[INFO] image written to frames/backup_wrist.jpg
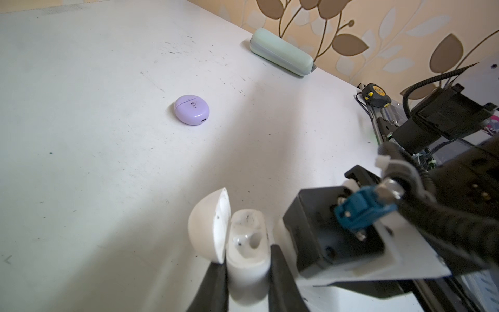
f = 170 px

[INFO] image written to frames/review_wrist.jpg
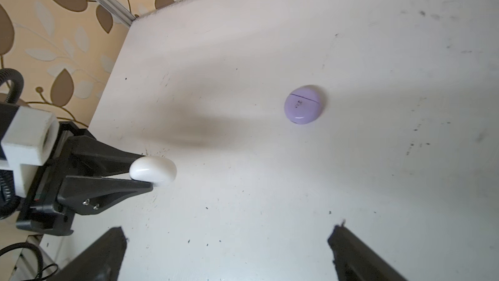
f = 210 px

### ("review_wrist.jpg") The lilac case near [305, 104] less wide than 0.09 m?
Yes.

